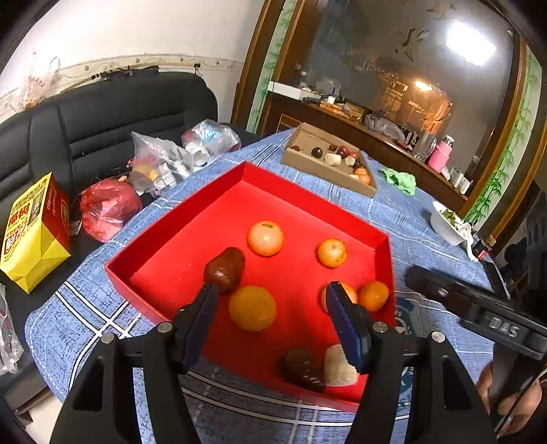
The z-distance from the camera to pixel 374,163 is 63.8 centimetres.
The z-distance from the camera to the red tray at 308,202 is 28.9 centimetres.
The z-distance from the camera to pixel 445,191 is 71.9 centimetres.
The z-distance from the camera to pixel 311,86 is 106.6 centimetres.
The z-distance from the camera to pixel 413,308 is 21.8 centimetres.
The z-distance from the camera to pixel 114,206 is 46.8 centimetres.
